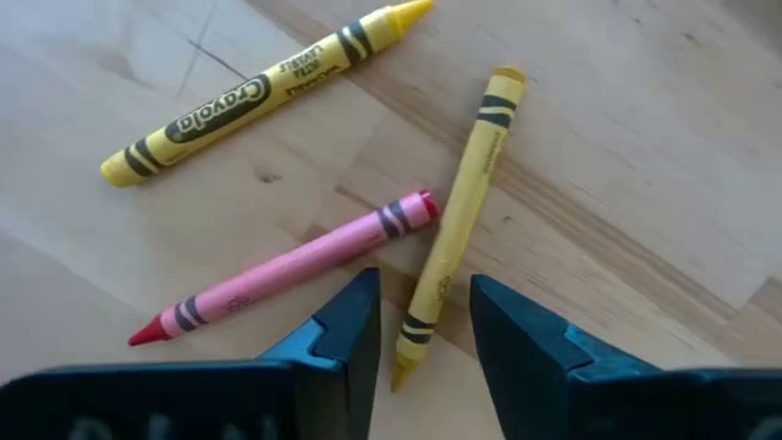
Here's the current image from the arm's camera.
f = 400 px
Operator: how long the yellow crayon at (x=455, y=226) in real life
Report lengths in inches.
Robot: about 3.6 inches
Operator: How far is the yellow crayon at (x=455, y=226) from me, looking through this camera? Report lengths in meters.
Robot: about 0.104 meters
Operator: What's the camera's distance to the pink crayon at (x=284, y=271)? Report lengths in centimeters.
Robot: about 10.3 centimeters
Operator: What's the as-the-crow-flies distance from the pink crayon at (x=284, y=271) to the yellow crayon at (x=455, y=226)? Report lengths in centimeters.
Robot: about 4.6 centimeters
